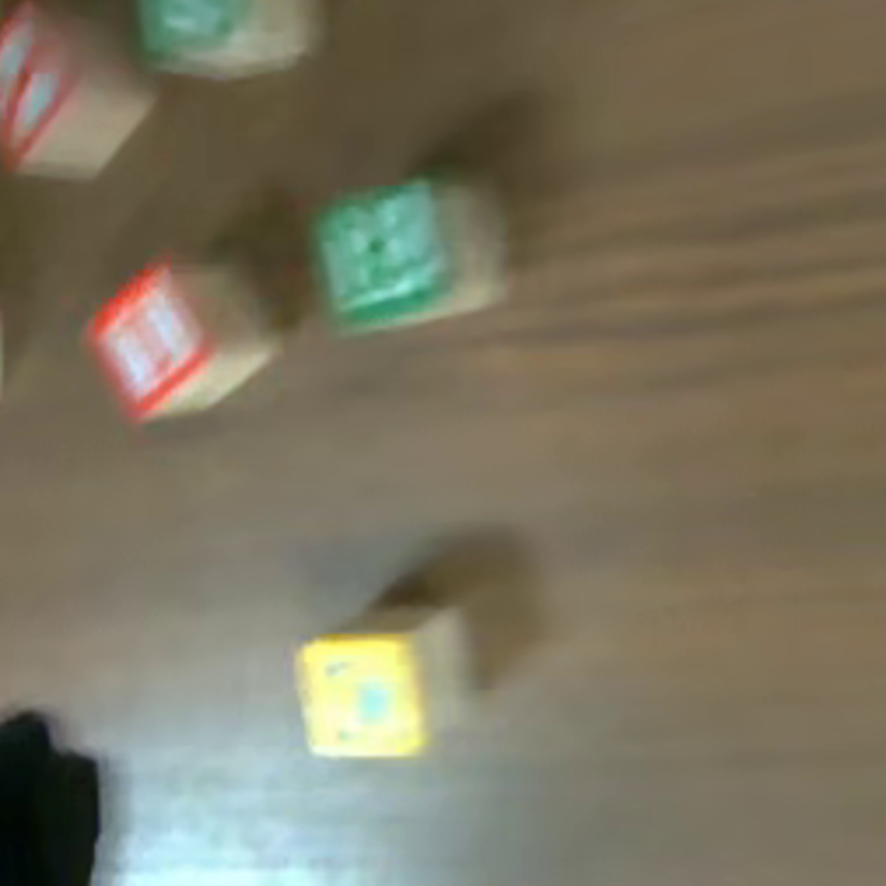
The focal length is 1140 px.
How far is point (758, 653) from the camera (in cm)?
28.5
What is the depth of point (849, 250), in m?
0.269
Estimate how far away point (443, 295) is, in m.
0.277
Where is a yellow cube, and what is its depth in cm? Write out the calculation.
Pixel: (383, 667)
Endpoints: (299, 682), (467, 682)
Apparent size = 467 - 299 = 168 px
Actual size: about 4.5 cm
Distance from the camera = focal length * actual size / apparent size = 1140 * 4.5 / 168 = 30.5 cm
